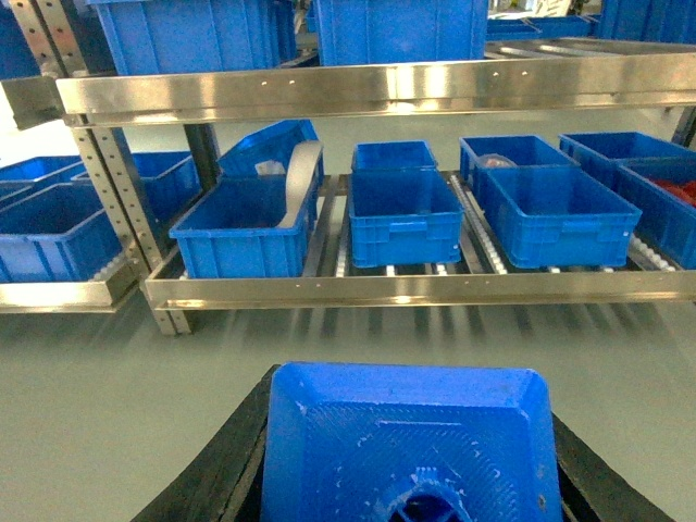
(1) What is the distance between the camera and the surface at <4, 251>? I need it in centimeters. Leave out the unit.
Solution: 126.4
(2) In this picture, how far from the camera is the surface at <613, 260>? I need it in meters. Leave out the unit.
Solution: 1.244
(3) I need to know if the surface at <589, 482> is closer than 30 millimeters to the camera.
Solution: No.
